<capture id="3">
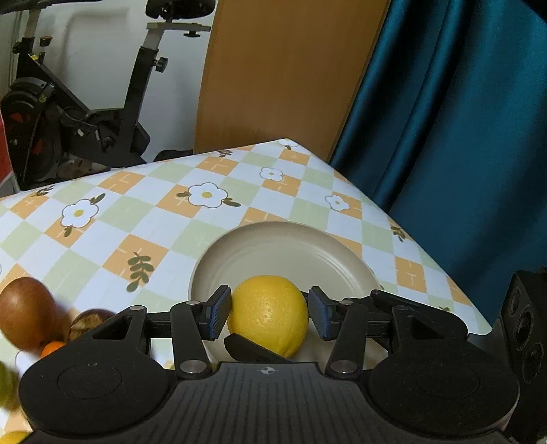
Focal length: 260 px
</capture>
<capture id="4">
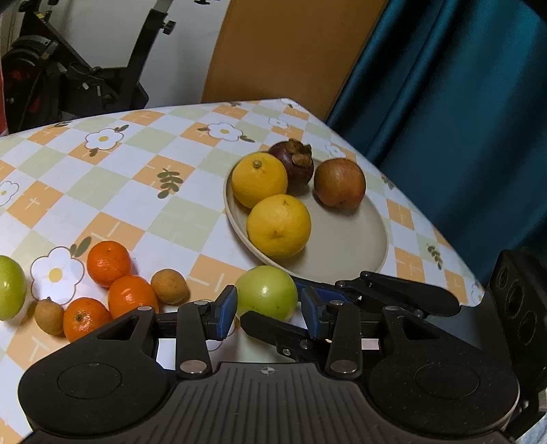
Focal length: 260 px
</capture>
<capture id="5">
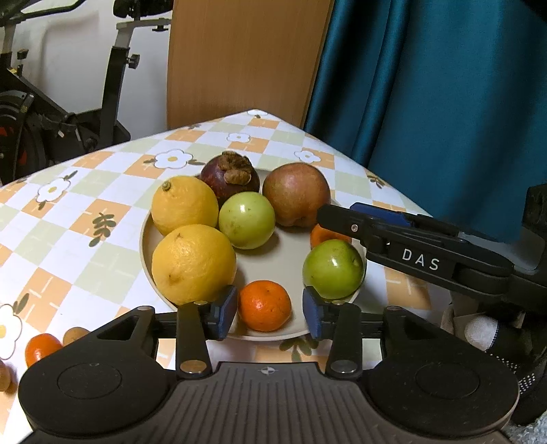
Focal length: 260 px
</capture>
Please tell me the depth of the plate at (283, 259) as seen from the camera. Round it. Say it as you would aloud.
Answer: eight inches
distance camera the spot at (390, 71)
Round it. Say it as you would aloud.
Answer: fifteen inches
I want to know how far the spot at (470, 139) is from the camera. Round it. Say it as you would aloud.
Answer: eleven inches
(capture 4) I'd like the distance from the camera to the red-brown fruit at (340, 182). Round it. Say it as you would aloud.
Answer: ten inches
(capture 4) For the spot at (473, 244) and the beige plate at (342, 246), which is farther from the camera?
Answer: the spot at (473, 244)
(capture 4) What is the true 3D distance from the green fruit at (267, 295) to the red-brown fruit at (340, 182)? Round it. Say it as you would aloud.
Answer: six inches
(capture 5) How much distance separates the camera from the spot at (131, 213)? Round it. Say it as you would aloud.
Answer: nine inches
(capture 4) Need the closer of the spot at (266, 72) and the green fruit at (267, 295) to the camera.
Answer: the green fruit at (267, 295)
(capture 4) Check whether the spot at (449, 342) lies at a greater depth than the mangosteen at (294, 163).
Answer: no
